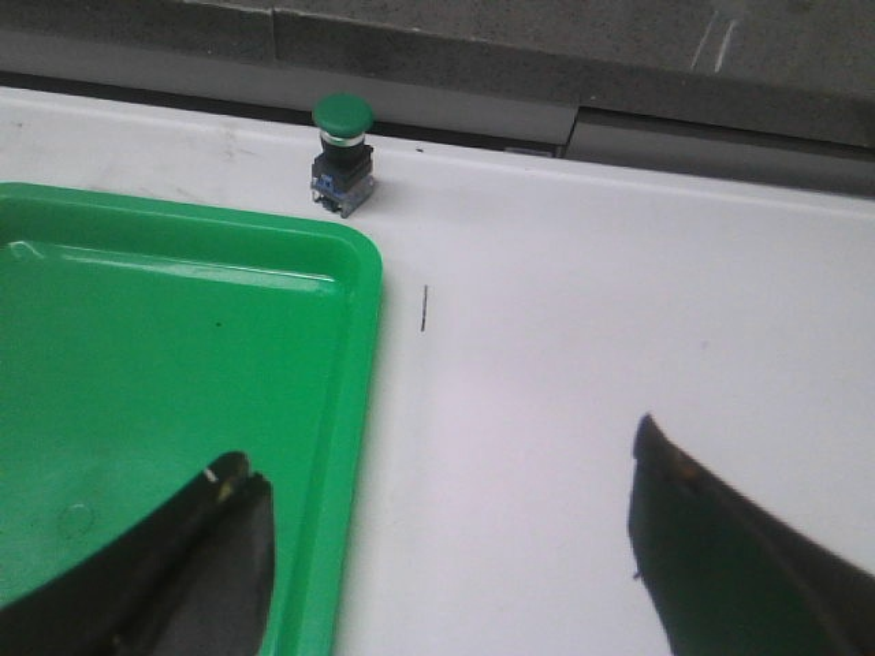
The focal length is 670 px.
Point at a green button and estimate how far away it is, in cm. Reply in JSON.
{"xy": [342, 115], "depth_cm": 42.7}
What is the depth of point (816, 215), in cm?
54.6
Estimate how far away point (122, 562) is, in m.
0.079
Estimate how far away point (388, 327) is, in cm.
42.4
